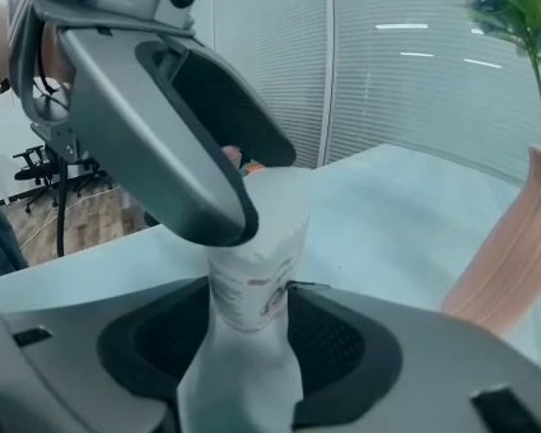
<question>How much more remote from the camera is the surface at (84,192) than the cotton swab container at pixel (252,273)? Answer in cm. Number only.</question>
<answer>193.8</answer>
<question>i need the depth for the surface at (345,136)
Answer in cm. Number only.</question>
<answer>79.9</answer>
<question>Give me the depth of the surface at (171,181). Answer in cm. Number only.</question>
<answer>5.6</answer>
